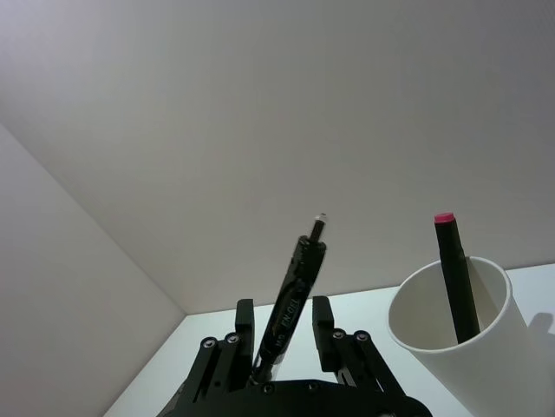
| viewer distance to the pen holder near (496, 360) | 8.1 in |
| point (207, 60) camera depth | 15.2 in |
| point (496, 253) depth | 14.4 in |
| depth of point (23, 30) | 20.0 in |
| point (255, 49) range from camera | 13.8 in |
